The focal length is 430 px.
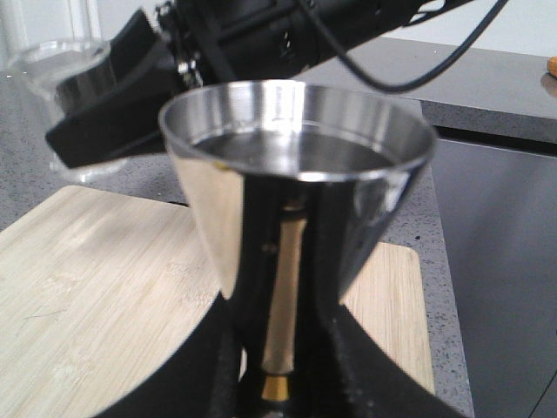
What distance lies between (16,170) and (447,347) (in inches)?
15.32

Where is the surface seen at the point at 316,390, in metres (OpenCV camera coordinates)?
(0.006, 0.033, 0.071)

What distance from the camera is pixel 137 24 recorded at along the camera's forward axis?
0.788 feet

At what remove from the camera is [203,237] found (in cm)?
7.9

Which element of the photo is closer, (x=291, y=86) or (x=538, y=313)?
(x=291, y=86)

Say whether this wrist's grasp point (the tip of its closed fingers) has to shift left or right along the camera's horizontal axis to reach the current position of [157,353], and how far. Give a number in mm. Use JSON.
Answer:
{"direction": "left", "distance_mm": 60}

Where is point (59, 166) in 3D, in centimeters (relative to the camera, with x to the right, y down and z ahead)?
(-11.8, -1.3, 23.2)

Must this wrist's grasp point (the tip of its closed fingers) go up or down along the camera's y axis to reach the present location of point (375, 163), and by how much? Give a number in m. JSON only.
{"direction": "up", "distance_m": 0.039}

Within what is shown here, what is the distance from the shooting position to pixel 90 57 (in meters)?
0.223

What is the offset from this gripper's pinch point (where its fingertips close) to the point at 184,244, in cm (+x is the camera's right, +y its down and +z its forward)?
(-6.4, 0.3, 17.7)

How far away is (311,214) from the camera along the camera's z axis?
0.061 m

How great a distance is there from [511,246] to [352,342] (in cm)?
80.7

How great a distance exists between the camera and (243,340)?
83 mm

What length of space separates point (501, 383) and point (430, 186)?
0.717m

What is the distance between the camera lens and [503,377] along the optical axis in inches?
36.10

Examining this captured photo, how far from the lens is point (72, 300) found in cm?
24.2

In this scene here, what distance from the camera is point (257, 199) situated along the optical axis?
0.196 feet

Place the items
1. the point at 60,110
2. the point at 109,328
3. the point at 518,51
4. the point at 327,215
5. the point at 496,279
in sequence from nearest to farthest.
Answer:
the point at 327,215, the point at 60,110, the point at 109,328, the point at 496,279, the point at 518,51

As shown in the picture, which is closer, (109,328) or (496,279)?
(109,328)

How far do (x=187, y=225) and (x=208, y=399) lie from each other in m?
0.257

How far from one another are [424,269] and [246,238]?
28.3 centimetres

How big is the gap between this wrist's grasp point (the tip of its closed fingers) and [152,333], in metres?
0.135

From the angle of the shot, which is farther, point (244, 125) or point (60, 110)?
point (60, 110)

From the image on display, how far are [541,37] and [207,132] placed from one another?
1.265 metres

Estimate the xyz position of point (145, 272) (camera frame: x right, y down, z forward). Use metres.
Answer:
(-0.082, 0.050, 0.267)

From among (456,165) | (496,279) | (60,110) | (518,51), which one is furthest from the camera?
(518,51)

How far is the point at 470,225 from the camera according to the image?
78.0 centimetres
